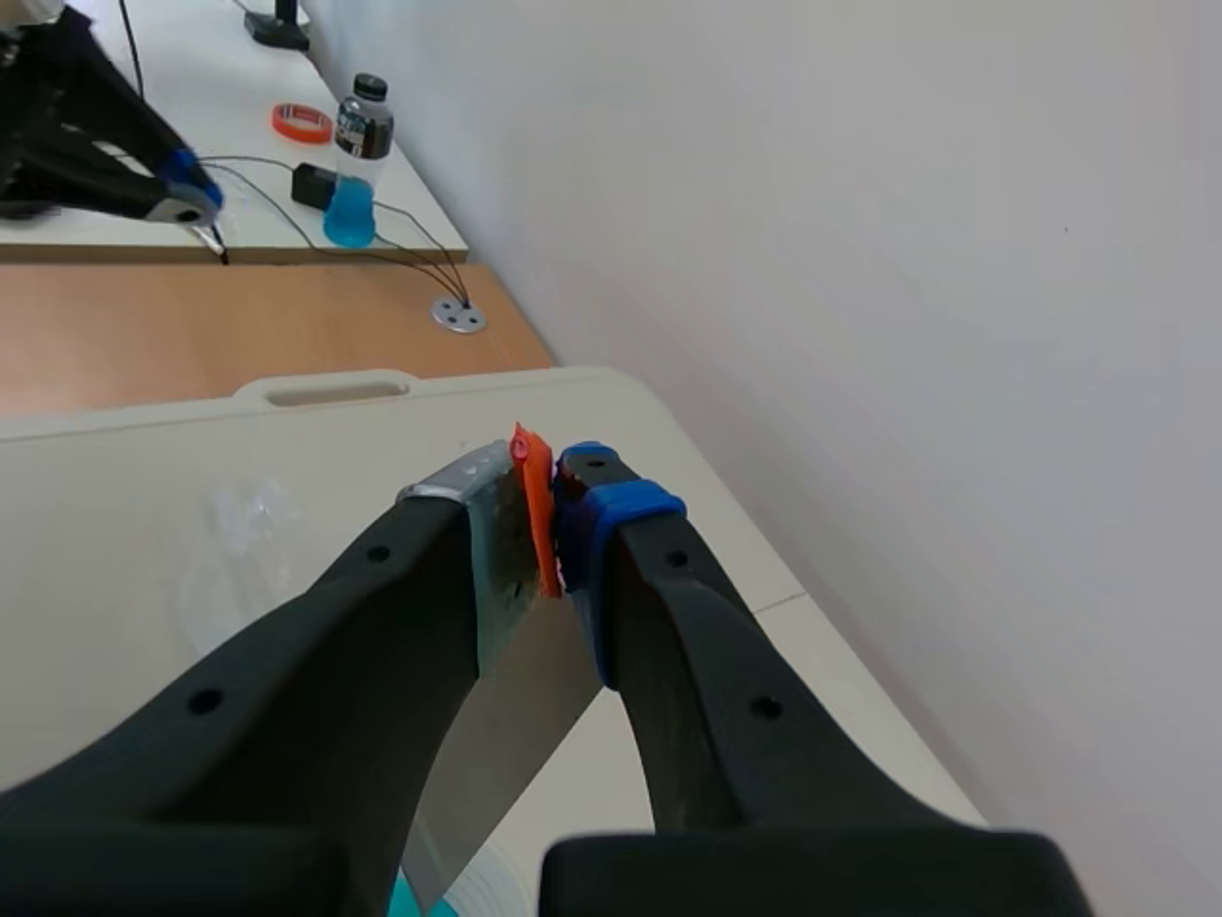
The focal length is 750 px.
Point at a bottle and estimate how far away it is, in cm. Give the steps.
Pixel: (367, 123)
Endpoints: (345, 244), (373, 75)
Size in pixels = √((373 - 345)² + (244 - 75)²) = 171 px
Real size ≈ 22.4 cm
Distance = focal length × real size / size in pixels = 750 × 22.4 / 171 = 98.2 cm
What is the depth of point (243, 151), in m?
1.082
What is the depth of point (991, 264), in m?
0.563
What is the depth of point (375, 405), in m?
0.554
